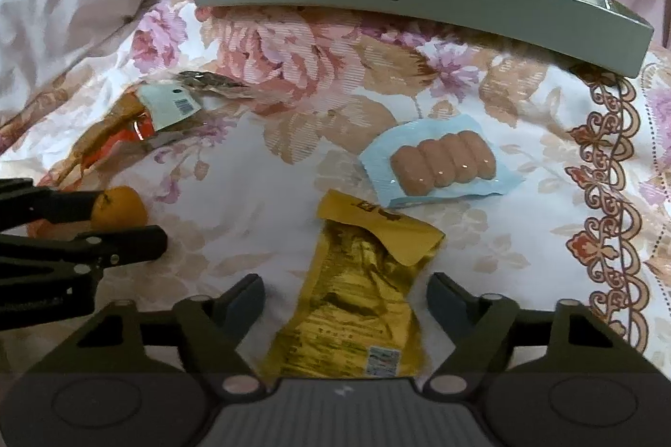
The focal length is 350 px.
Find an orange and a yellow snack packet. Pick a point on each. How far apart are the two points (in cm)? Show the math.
Orange: pixel (119, 207), depth ≈ 17.2 cm
Yellow snack packet: pixel (360, 295), depth ≈ 14.6 cm
Difference across the image ≈ 14.0 cm
Depth difference = 17.2 − 14.6 = 2.6 cm
Total distance = √(difference across the image² + depth difference²) = √(14.0² + 2.6²) = 14.2 cm
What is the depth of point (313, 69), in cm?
26.5
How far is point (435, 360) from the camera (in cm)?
13.2
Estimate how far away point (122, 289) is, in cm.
15.6
